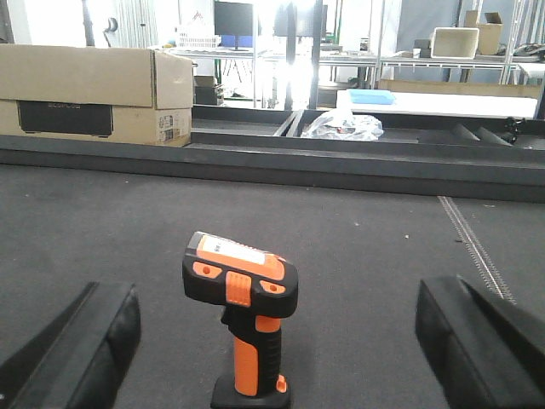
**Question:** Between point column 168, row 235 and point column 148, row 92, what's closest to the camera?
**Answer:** Point column 168, row 235.

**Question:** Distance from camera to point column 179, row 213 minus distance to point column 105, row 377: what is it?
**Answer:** 777 millimeters.

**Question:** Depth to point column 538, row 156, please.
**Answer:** 1141 millimeters.

